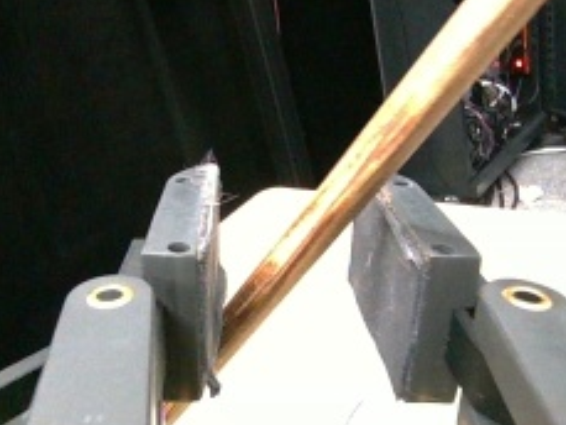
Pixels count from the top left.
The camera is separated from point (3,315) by 1.05 m.
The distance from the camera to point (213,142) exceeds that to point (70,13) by 0.35 m.
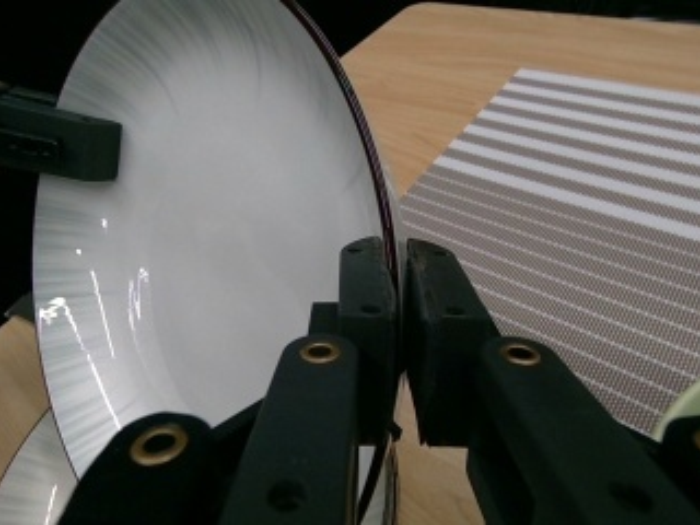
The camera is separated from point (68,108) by 0.18 m.
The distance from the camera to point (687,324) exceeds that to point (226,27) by 0.10 m.
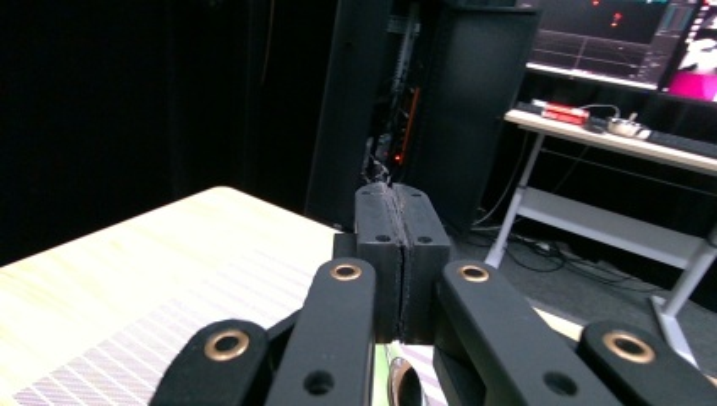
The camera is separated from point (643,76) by 1.40 m.
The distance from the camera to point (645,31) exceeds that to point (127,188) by 0.19 m.
